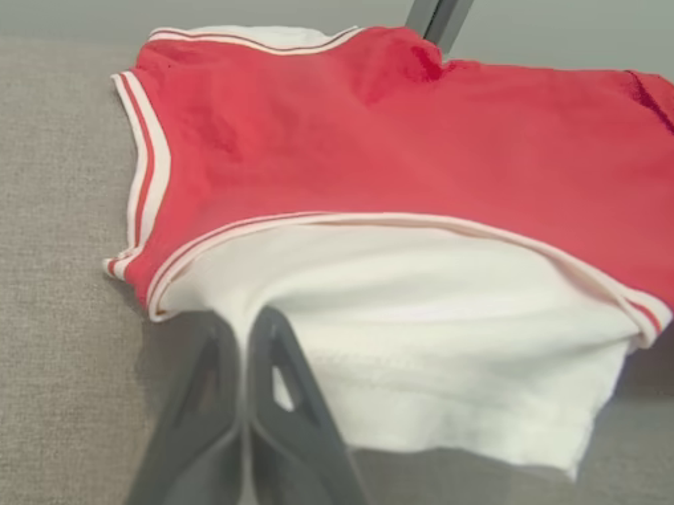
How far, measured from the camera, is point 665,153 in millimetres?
456

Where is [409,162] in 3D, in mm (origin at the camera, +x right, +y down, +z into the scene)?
(38, -48, 356)

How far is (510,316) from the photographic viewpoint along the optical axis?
0.165 m

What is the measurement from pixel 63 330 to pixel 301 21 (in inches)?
22.17

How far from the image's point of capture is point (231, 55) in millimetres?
407

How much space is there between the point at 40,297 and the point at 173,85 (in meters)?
0.174

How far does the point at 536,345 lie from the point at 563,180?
0.863ft

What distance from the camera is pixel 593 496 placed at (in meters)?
0.256

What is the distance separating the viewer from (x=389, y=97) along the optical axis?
42.9 cm

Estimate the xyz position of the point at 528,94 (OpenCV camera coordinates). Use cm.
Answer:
(13.2, -11.0, 47.6)

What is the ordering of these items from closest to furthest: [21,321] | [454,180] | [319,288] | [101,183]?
[319,288], [21,321], [101,183], [454,180]

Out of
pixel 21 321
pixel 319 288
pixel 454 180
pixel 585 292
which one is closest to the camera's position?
pixel 319 288

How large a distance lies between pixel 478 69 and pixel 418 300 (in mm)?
359

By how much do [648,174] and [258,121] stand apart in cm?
25.1

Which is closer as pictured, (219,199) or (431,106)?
(219,199)

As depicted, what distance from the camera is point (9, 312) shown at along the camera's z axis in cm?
23.2

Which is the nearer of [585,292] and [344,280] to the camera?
[344,280]

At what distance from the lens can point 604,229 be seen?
372 mm

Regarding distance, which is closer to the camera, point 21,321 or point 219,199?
point 21,321

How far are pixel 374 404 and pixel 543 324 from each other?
5.3cm

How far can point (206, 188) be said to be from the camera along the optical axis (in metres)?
0.312

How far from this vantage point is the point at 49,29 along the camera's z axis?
650 mm

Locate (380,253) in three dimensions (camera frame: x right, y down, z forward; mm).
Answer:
(10, 0, 152)
